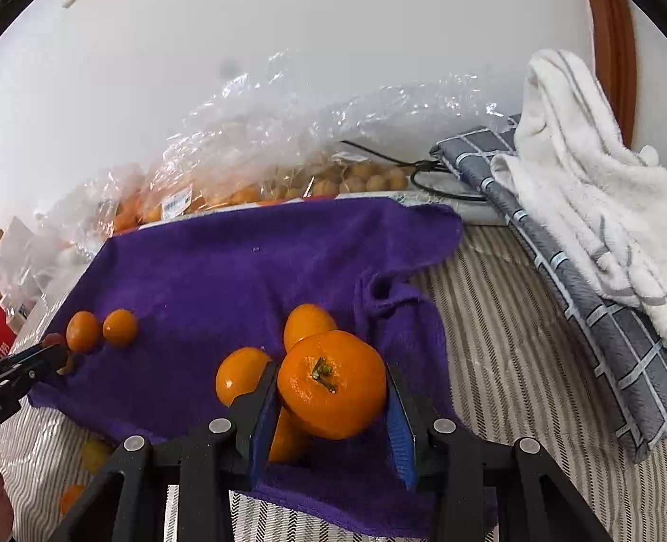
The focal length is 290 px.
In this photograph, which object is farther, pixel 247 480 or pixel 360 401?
pixel 360 401

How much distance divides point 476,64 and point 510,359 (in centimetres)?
30.5

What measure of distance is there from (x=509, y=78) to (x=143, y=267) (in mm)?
462

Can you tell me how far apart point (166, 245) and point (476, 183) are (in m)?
0.302

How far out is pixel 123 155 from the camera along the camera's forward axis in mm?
371

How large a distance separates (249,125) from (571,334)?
1.253 feet

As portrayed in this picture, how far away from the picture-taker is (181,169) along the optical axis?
327mm

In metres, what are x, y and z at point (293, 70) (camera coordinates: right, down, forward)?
(-0.042, -0.218, 0.260)

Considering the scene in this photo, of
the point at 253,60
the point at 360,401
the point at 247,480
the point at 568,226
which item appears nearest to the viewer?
the point at 247,480

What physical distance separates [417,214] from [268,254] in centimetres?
12.8

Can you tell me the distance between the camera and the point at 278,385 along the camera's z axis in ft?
0.321

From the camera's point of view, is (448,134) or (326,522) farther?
(448,134)

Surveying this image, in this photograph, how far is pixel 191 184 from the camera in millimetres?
329

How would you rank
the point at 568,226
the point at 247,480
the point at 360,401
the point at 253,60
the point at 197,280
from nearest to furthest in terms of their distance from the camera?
the point at 247,480
the point at 360,401
the point at 568,226
the point at 197,280
the point at 253,60

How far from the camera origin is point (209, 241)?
26.6 cm

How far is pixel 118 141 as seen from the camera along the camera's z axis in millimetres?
357

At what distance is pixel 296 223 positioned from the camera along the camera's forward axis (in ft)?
0.810

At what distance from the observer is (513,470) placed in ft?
0.178

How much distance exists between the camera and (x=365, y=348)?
104 mm

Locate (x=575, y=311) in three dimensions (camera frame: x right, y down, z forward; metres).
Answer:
(0.148, 0.021, 0.132)

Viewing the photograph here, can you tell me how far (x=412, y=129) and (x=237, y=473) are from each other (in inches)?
11.89

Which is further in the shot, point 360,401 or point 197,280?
point 197,280

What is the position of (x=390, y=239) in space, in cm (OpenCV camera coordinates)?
(3.9, -2.2, 19.6)
